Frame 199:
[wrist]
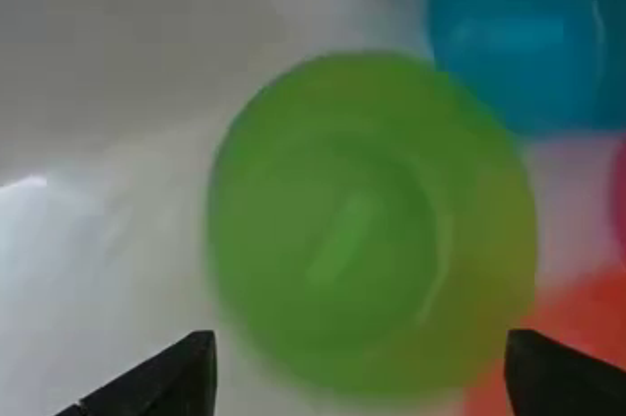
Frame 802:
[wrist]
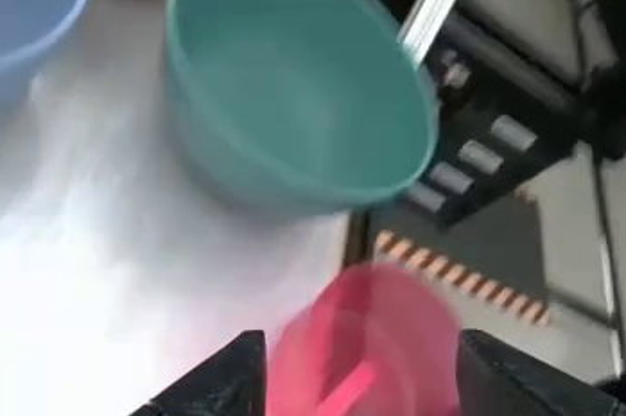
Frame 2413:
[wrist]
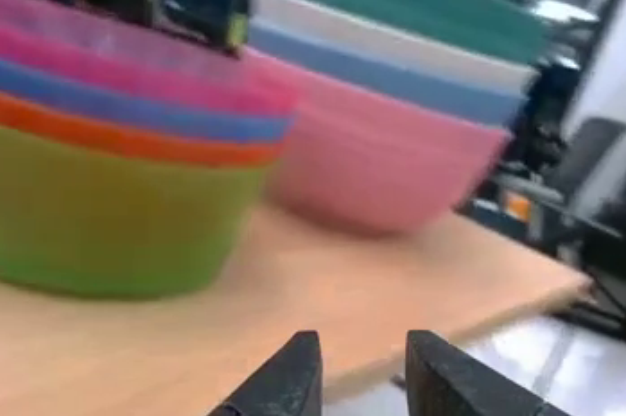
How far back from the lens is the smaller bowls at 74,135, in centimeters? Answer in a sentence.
The depth of the smaller bowls at 74,135 is 14.0 cm.

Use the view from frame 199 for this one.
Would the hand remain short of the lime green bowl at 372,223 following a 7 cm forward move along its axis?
Yep.

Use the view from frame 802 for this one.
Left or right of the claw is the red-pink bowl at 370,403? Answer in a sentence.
The lateral correction needed for the red-pink bowl at 370,403 is to the right.

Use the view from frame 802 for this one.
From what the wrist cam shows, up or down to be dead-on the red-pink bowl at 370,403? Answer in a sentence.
To point straight at the red-pink bowl at 370,403, the robot's hand shifts in its camera picture down.

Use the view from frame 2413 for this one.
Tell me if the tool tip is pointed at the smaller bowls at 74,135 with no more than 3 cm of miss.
Nope.

